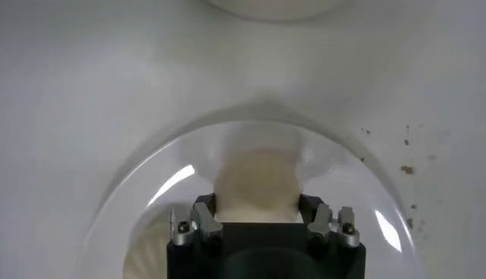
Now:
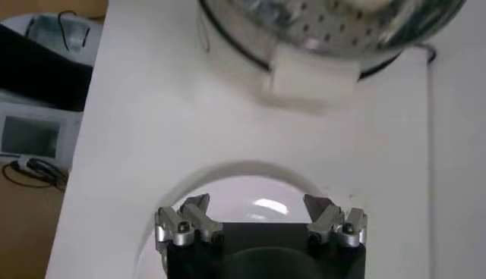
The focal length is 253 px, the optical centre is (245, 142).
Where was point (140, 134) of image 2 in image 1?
[82, 78]
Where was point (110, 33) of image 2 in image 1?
out of view
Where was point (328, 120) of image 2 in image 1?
[360, 29]
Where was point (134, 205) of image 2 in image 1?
[82, 181]
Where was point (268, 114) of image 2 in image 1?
[267, 29]
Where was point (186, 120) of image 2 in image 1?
[145, 51]
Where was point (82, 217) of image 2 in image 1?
[8, 204]
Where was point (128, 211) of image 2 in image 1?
[74, 189]
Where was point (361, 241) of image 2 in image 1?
on the gripper
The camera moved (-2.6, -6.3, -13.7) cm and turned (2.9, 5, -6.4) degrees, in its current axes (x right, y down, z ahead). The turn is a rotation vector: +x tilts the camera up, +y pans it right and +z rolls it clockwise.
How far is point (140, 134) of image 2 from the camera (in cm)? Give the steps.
Same point in image 1: (82, 78)
Lens distortion: small
With the camera's turn undone = (82, 78) rotated by (-2.9, -5, 6.4) degrees = (60, 68)
Shift in x = 60 - 140 = -80 px
Pixels from centre = 60 - 245 = -185 px
Depth = (focal length * move right - pixels from centre * move ahead) / shift = (253 * (-2.6) - (-185) * (-13.7)) / (-80) = (-657.8 - 2534.5) / (-80) = -3192.3 / (-80) = 39.9 cm
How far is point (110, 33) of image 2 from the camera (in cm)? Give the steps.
Same point in image 1: out of view, so can't triangulate
Depth ~ 41.1 cm
